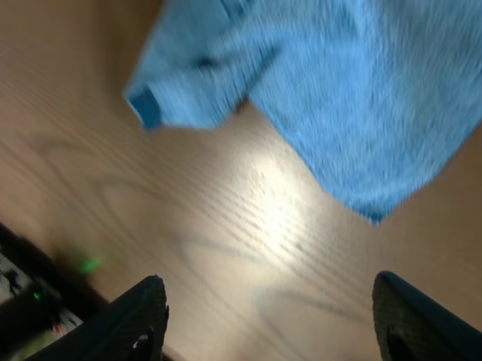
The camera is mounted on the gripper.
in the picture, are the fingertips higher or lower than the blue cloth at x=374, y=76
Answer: Lower.
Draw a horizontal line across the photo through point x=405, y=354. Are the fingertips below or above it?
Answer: Above.
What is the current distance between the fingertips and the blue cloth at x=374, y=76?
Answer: Roughly 14.6cm.
